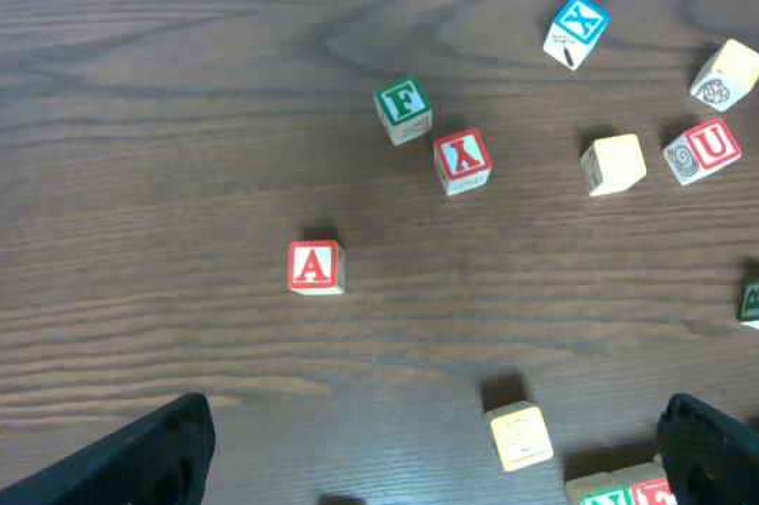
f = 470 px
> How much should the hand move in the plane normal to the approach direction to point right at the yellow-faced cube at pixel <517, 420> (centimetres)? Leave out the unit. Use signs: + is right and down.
5.0, 13.4
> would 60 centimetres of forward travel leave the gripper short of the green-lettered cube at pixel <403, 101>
No.
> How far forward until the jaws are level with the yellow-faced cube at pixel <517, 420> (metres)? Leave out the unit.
0.132
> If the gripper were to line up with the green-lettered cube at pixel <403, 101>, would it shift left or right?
left
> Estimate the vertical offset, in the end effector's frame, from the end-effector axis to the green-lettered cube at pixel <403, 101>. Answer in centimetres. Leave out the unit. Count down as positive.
-2.9
